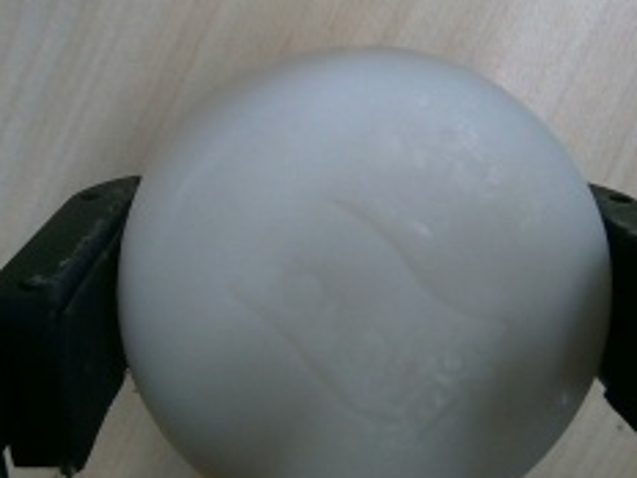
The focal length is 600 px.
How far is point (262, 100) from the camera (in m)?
0.073
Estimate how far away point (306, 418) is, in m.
0.071
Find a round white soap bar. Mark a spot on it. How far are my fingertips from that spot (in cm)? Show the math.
Where the fingertips would meet: pixel (344, 218), depth ≈ 11.4 cm
Round white soap bar: pixel (363, 262), depth ≈ 6.9 cm
Ahead = object depth - fingertip depth = 6.9 - 11.4 = -4.5 cm
Right of the fingertips ≈ -0.1 cm
Down from the fingertips ≈ 0.2 cm
Total distance = √(ahead² + right² + down²) = √((-4.5)² + (-0.1)² + 0.2²) = 4.5 cm
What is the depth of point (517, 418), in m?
0.073
